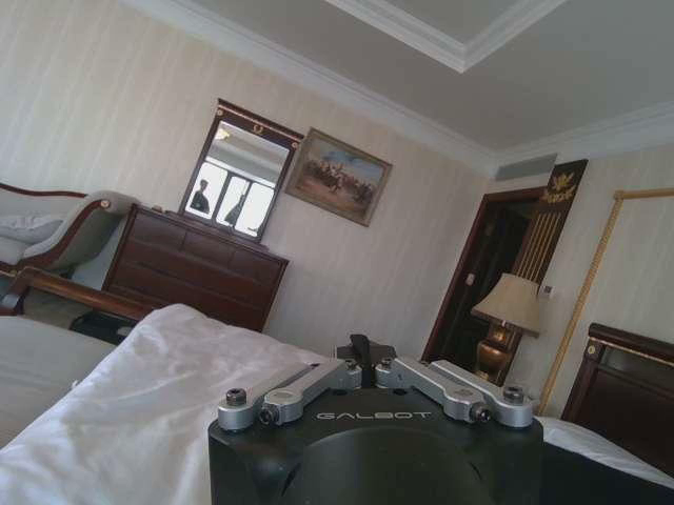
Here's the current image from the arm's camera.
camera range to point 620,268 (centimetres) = 222
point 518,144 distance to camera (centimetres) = 344
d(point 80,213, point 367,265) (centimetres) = 219
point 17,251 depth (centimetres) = 246
